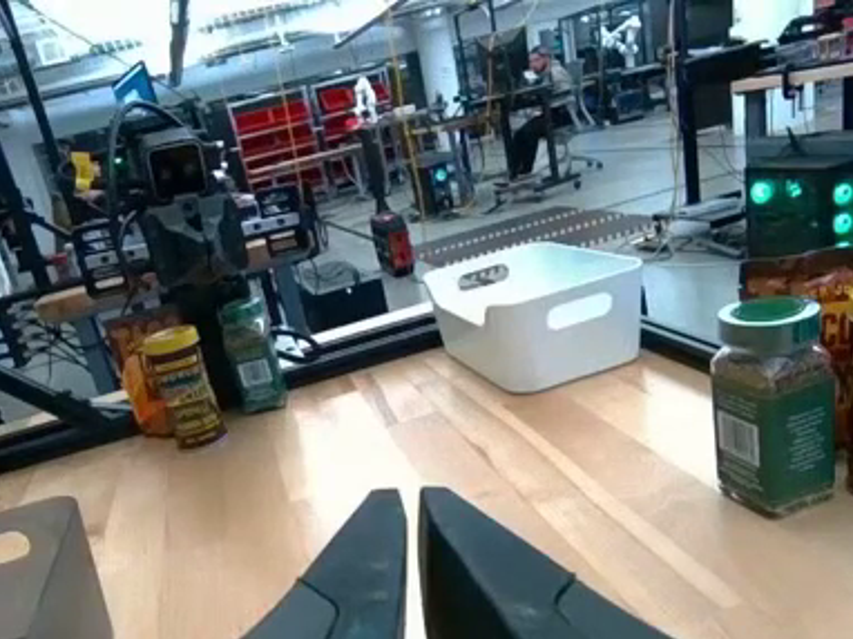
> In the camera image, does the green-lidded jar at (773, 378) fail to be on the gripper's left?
Yes.
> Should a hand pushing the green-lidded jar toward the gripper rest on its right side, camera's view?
Yes.
